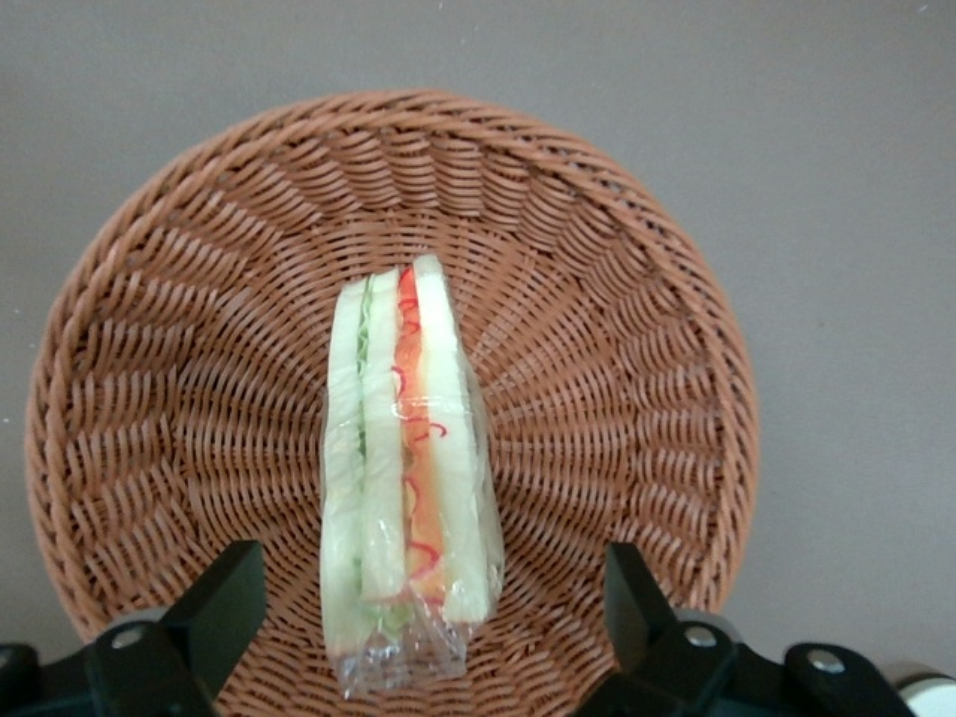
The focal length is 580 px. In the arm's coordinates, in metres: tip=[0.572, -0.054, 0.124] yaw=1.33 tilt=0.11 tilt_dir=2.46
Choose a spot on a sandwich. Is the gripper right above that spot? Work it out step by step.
Sandwich: pixel (407, 478)
Spot straight below the gripper: (439, 543)
Offset right in the image ≈ -0.009 m
Offset up in the image ≈ 0.016 m
Image right, in the arm's axes = (cos(yaw), sin(yaw)) = (cos(1.33), sin(1.33)) = (0.238, 0.971)
Image up, in the arm's axes = (-sin(yaw), cos(yaw)) = (-0.971, 0.238)
Move = offset right × image right + offset up × image up = -0.009 × (0.238, 0.971) + 0.016 × (-0.971, 0.238) = (-0.018, -0.005) m
Target = tip + move = (0.572, -0.054) + (-0.018, -0.005) = (0.554, -0.059) m
Distance to move = √((-0.018)² + (-0.005)²) = 0.019 m
Lined up (within 0.02 m)? 0.019 < 0.02, so yes
